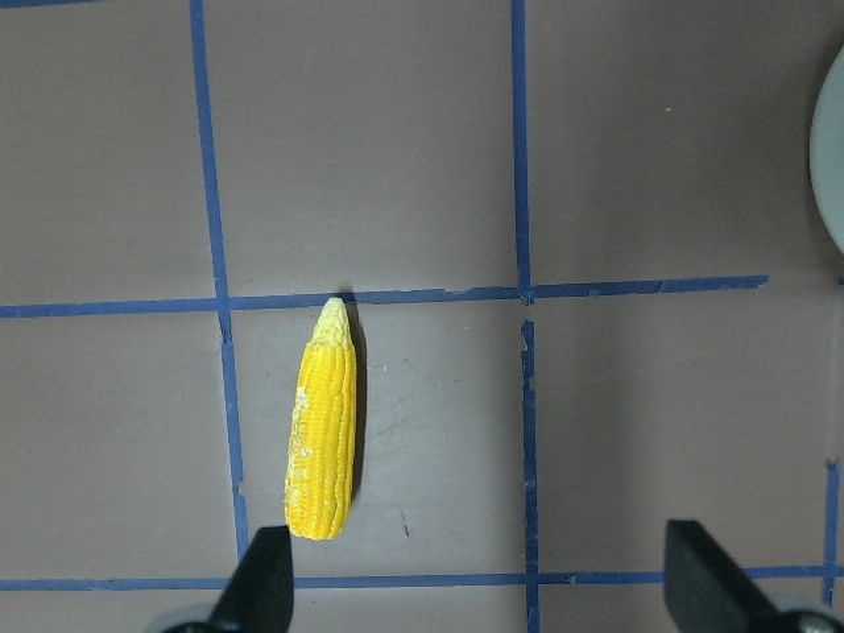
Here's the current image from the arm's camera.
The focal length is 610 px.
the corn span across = 0.04 meters.
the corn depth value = 0.45 meters.
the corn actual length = 0.18 meters.
